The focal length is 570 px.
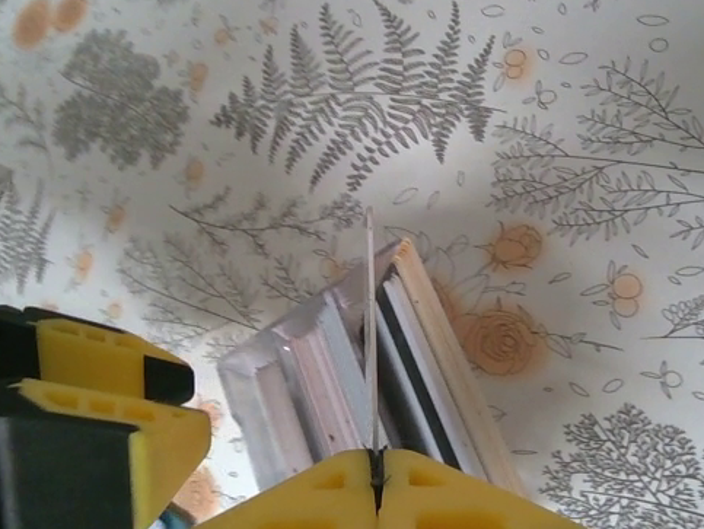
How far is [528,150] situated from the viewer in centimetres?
23.7

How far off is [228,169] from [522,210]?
6.30 inches

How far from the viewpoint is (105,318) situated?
335 mm

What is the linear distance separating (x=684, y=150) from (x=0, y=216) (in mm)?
413

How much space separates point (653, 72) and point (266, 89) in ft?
0.618

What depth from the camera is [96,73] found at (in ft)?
1.230

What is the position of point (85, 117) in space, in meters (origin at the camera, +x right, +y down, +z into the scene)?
(-0.173, -0.095, 0.372)

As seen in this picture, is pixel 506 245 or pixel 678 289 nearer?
pixel 678 289

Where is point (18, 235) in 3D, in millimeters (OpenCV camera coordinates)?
(-223, -19, 384)

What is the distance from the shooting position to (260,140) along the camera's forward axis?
303mm

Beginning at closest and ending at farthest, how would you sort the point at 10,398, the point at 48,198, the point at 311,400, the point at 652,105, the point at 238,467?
the point at 10,398
the point at 311,400
the point at 652,105
the point at 238,467
the point at 48,198

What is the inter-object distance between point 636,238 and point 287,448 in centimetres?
15.2

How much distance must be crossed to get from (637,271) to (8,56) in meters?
0.450

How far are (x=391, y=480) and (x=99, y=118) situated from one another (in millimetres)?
354

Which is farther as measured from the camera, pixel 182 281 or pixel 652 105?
pixel 182 281

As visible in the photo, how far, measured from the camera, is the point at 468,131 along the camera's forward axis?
0.251 m

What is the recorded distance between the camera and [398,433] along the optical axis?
16.8cm

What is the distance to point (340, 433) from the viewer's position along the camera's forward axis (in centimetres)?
18.0

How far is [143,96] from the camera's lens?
35.0cm

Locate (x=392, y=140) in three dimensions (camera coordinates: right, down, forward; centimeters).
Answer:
(1.9, -5.8, 26.7)

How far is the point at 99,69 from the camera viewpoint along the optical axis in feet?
1.227

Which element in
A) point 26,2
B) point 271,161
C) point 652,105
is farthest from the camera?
point 26,2
